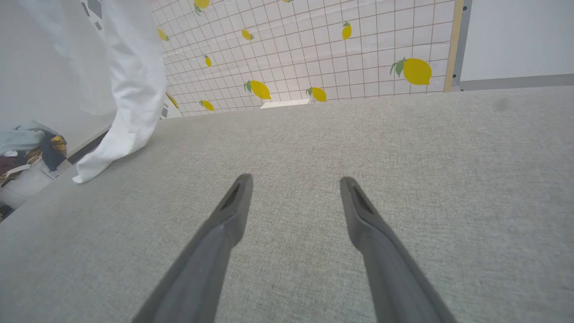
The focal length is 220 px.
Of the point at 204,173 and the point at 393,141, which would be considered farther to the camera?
the point at 204,173

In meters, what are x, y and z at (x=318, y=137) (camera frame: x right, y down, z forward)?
(0.036, -0.025, 0.251)

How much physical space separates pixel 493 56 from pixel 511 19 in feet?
0.381

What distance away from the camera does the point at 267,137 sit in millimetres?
286

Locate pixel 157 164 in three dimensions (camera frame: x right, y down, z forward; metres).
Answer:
(-0.181, 0.007, 0.309)

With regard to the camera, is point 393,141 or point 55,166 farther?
point 55,166

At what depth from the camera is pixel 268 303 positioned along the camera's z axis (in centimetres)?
12.9

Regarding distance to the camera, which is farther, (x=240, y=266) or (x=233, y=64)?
(x=233, y=64)

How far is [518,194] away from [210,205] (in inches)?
9.18

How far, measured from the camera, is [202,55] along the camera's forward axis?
37.02 inches

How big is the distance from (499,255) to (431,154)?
0.298ft

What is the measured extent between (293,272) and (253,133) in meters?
0.207

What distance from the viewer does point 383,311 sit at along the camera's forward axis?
6.4 cm

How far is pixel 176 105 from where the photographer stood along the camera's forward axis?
1.214 meters

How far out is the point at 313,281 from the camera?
0.434 feet

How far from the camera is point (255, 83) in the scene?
93.4 centimetres

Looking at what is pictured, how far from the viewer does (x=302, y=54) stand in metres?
0.780
